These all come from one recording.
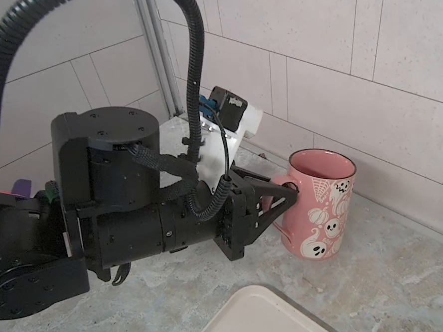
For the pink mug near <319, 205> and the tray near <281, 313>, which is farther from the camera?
the tray
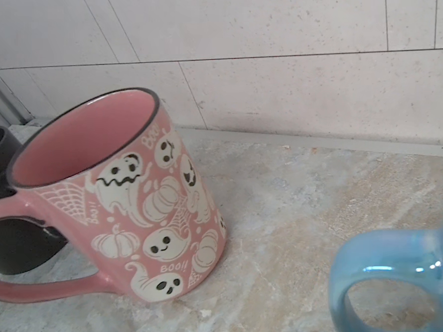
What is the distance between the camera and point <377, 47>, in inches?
10.1 inches
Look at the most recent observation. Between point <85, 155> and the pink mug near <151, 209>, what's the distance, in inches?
2.8 inches
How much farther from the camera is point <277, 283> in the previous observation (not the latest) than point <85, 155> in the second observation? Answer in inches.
9.0 inches
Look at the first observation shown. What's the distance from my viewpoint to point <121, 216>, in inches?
11.3 inches
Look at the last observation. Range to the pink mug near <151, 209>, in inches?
8.3 inches
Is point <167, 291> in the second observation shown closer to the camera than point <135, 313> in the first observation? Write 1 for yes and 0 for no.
1
